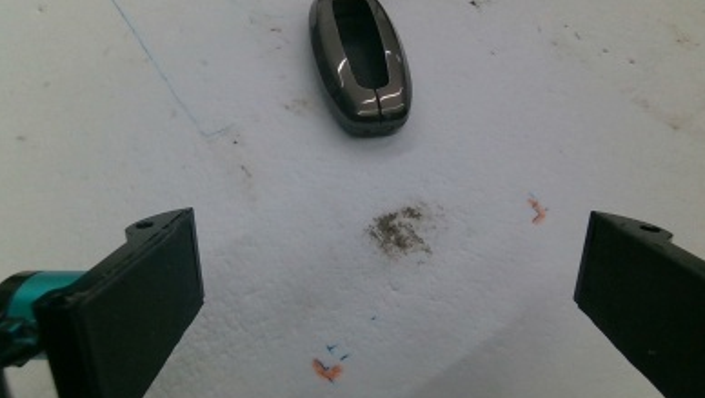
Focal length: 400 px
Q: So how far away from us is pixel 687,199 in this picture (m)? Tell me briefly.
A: The camera sees pixel 687,199 at a depth of 0.164 m.
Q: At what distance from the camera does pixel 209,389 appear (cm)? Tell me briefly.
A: The distance from the camera to pixel 209,389 is 11.5 cm.
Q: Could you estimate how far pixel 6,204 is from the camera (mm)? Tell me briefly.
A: The z-distance from the camera to pixel 6,204 is 143 mm.
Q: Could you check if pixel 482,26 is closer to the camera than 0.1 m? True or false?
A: false
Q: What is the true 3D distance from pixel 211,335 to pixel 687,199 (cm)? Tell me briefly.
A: Taking depth into account, pixel 211,335 and pixel 687,199 are 19.3 cm apart.
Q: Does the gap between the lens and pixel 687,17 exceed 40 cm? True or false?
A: false
